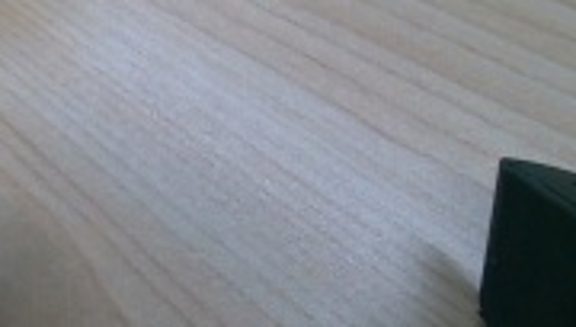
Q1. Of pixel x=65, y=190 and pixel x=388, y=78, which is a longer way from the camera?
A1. pixel x=388, y=78

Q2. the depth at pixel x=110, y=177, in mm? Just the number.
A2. 110

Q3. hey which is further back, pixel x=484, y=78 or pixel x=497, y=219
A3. pixel x=484, y=78

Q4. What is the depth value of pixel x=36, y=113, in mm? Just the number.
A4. 114

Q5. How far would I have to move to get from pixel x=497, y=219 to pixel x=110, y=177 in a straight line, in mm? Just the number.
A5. 57

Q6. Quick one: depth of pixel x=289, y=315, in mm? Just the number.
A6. 104

